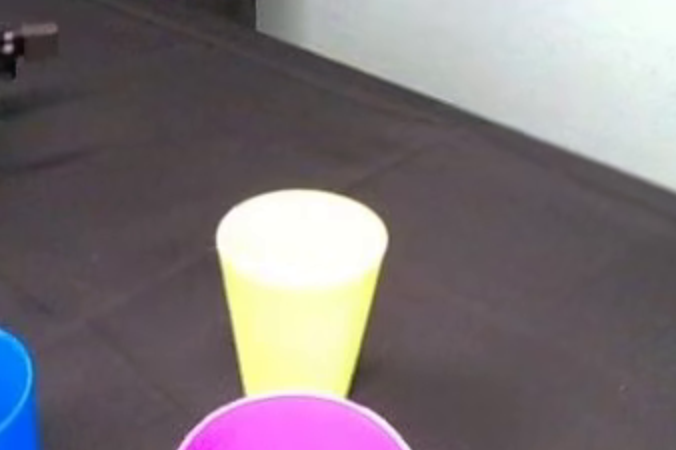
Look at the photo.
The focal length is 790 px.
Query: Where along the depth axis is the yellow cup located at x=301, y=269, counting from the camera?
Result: The yellow cup located at x=301, y=269 lies at roughly 28.1 cm from the camera.
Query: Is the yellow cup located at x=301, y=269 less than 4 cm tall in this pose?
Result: no
